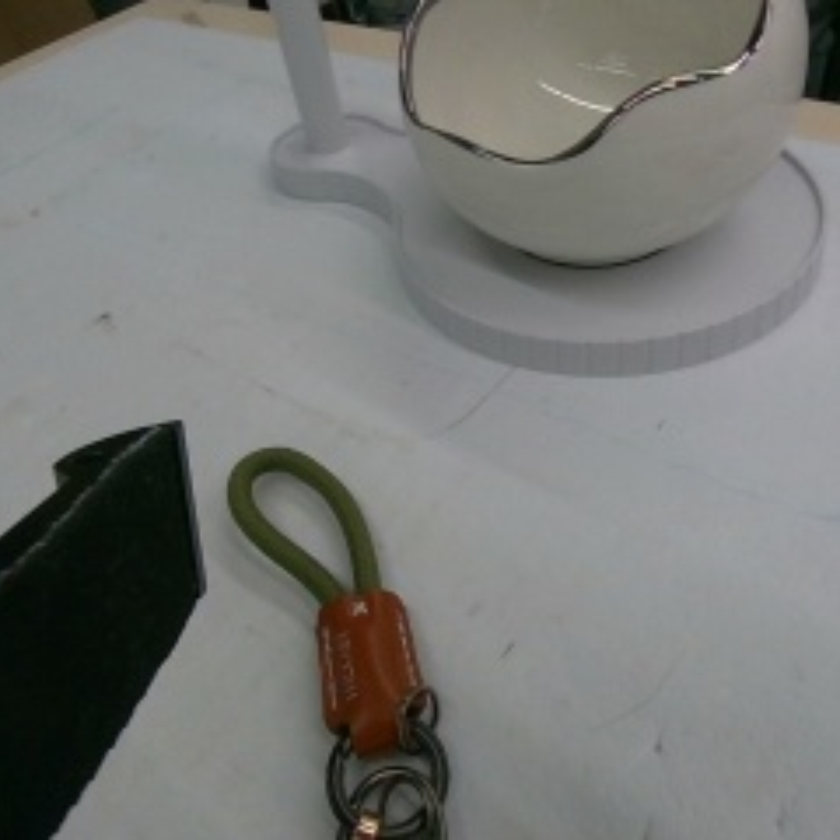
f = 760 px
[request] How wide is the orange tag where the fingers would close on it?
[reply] 2.3 cm
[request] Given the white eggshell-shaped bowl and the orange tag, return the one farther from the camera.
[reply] the white eggshell-shaped bowl
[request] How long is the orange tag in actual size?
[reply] 3.9 cm
